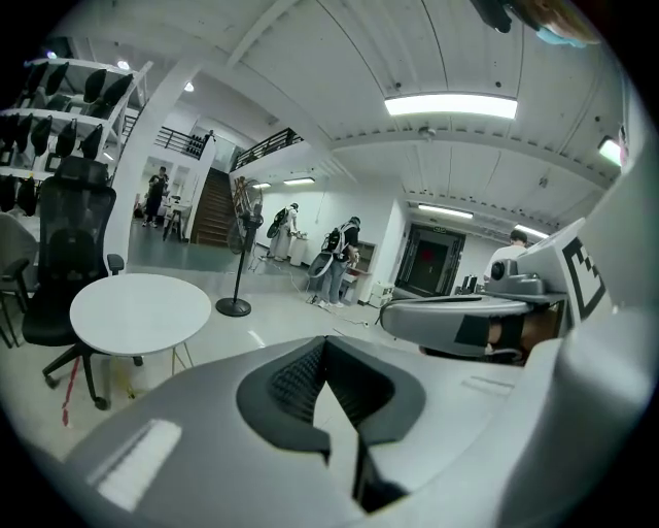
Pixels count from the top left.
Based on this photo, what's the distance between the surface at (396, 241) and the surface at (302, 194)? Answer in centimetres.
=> 306.7 centimetres.
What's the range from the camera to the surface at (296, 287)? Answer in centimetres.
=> 288.3 centimetres.
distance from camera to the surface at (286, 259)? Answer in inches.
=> 166.1 inches.
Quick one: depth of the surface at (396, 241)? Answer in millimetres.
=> 3869 millimetres.
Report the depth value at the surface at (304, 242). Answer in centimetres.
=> 393.3 centimetres.
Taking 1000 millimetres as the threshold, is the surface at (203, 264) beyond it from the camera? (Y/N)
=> Y.
